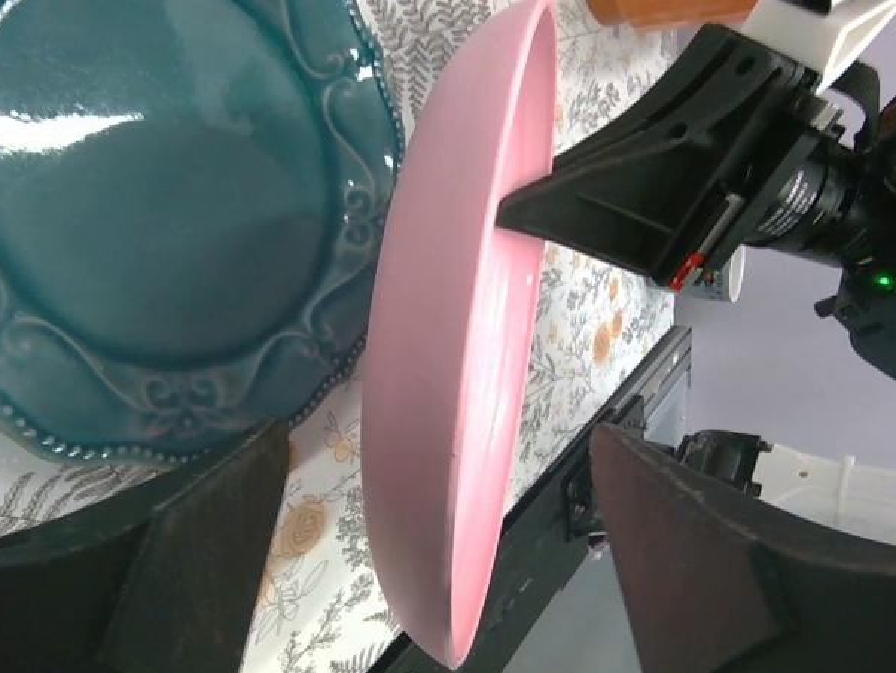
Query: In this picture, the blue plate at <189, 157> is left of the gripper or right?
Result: left
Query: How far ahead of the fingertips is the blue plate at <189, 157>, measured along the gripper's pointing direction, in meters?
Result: 0.106
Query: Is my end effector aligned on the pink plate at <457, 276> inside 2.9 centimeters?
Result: Nope
